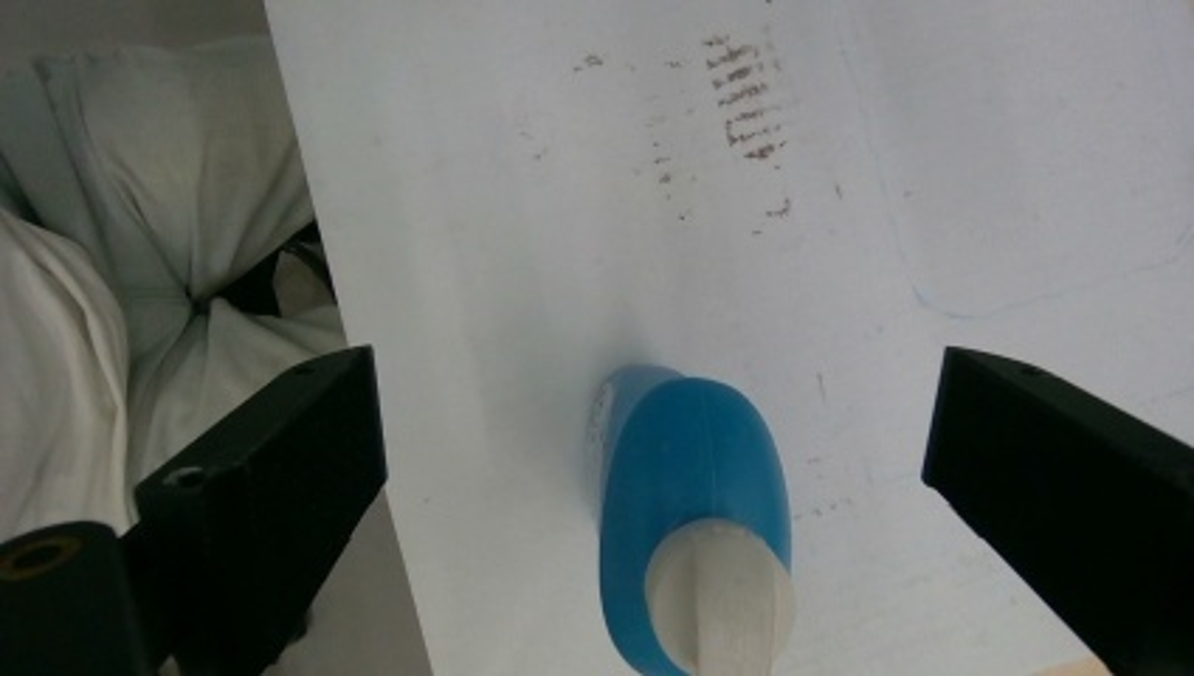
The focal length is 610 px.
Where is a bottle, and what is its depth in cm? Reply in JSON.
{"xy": [699, 606], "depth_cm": 13.1}
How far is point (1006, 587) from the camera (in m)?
0.333
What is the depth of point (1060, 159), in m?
0.342
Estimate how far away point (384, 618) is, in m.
0.954
